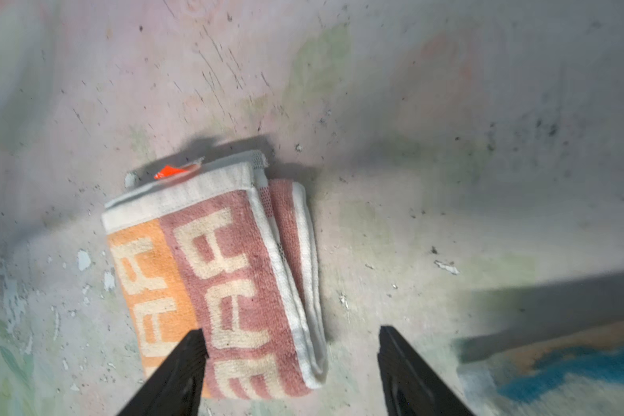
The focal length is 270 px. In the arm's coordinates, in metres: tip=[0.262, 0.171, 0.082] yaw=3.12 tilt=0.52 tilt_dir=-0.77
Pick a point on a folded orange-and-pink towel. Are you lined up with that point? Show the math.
Folded orange-and-pink towel: at (230, 277)
Going straight down, the gripper lands at: (332, 263)
Error right in the image ≈ -0.056 m
Error up in the image ≈ -0.008 m
Image right, in the arm's axes = (cos(yaw), sin(yaw)) = (cos(3.12), sin(3.12)) = (-1.000, 0.022)
Image up, in the arm's axes = (-sin(yaw), cos(yaw)) = (-0.022, -1.000)
Move = error right × image right + error up × image up = -0.056 × (-1.000, 0.022) + (-0.008) × (-0.022, -1.000) = (0.056, 0.007) m
Goal = tip + move = (0.262, 0.171) + (0.056, 0.007) = (0.318, 0.178) m
Length of the move = √(0.056² + 0.007²) = 0.056 m
Lined up (within 0.02 m)? 0.056 ≥ 0.02, so no
